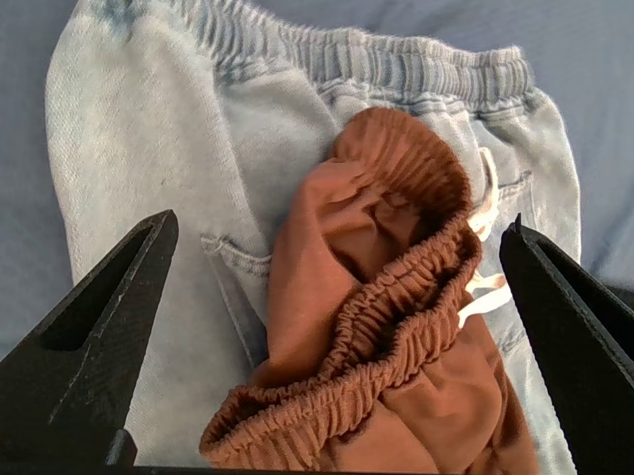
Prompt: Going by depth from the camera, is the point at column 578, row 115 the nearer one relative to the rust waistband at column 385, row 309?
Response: No.

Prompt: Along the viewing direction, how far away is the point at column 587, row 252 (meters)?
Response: Approximately 0.446 m.

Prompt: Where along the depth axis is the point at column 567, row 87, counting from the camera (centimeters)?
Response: Approximately 41.2 cm.

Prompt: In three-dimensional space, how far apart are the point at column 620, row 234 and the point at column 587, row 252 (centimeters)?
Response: Approximately 7.2 cm.

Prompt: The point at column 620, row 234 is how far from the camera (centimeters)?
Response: Approximately 48.3 cm.

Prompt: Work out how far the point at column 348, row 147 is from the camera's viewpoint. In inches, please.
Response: Approximately 7.5 in.

